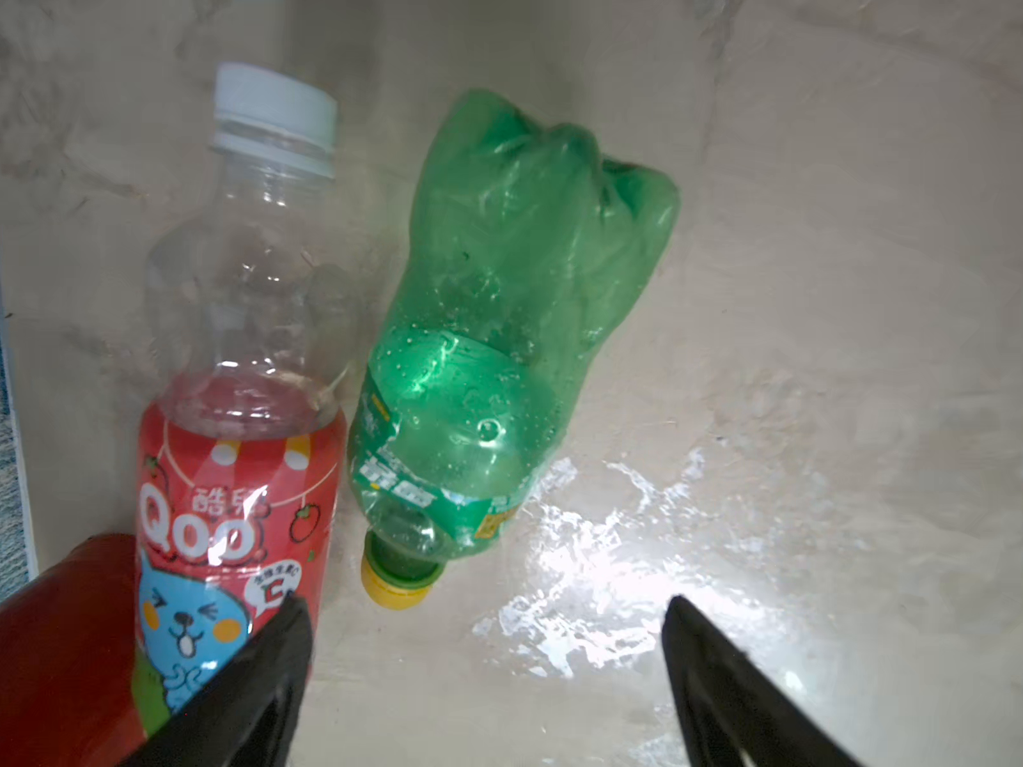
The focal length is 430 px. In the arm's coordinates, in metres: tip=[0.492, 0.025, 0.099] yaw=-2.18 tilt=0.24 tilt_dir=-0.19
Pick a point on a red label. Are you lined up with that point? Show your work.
Red label: pixel (235, 493)
Going straight down, the gripper lands at: (501, 533)
Offset right in the image: about -0.073 m
Offset up in the image: about 0.012 m
Image right, in the arm's axes = (cos(yaw), sin(yaw)) = (cos(-2.18), sin(-2.18)) = (-0.572, -0.820)
Image up, in the arm's axes = (-sin(yaw), cos(yaw)) = (0.820, -0.572)
Move = offset right * image right + offset up * image up = -0.073 * (-0.572, -0.820) + 0.012 * (0.820, -0.572) = (0.052, 0.053) m
Goal = tip + move = (0.492, 0.025) + (0.052, 0.053) = (0.544, 0.078) m
Distance to move = sqrt(0.052^2 + 0.053^2) = 0.074 m
Lined up (within 0.02 m)? 0.074 >= 0.02, so no
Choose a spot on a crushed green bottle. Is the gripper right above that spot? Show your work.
Crushed green bottle: pixel (494, 345)
Going straight down, the gripper lands at: (501, 533)
Offset right in the image: about -0.001 m
Offset up in the image: about 0.053 m
Image right, in the arm's axes = (cos(yaw), sin(yaw)) = (cos(-2.18), sin(-2.18)) = (-0.572, -0.820)
Image up, in the arm's axes = (-sin(yaw), cos(yaw)) = (0.820, -0.572)
Move = offset right * image right + offset up * image up = -0.001 * (-0.572, -0.820) + 0.053 * (0.820, -0.572) = (0.044, -0.029) m
Goal = tip + move = (0.492, 0.025) + (0.044, -0.029) = (0.536, -0.004) m
Distance to move = sqrt(0.044^2 + (-0.029)^2) = 0.053 m
Lined up (within 0.02 m)? 0.053 >= 0.02, so no
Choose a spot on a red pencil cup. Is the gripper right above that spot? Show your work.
Red pencil cup: pixel (28, 664)
Going straight down, the gripper lands at: (501, 533)
Offset right in the image: about -0.162 m
Offset up in the image: about -0.056 m
Image right, in the arm's axes = (cos(yaw), sin(yaw)) = (cos(-2.18), sin(-2.18)) = (-0.572, -0.820)
Image up, in the arm's axes = (-sin(yaw), cos(yaw)) = (0.820, -0.572)
Move = offset right * image right + offset up * image up = -0.162 * (-0.572, -0.820) + (-0.056) * (0.820, -0.572) = (0.047, 0.165) m
Goal = tip + move = (0.492, 0.025) + (0.047, 0.165) = (0.539, 0.190) m
Distance to move = sqrt(0.047^2 + 0.165^2) = 0.172 m
Lined up (within 0.02 m)? 0.172 >= 0.02, so no
